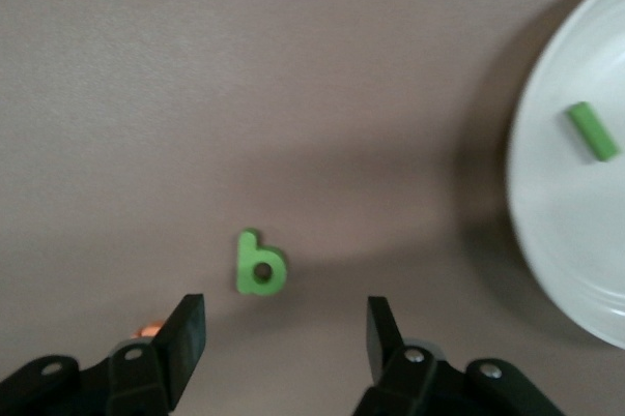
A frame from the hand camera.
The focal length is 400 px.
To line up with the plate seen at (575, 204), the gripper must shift right.
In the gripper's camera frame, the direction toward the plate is up.
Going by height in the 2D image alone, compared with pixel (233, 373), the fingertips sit higher.
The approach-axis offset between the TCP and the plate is 44 millimetres.
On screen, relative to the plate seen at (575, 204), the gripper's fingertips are lower.
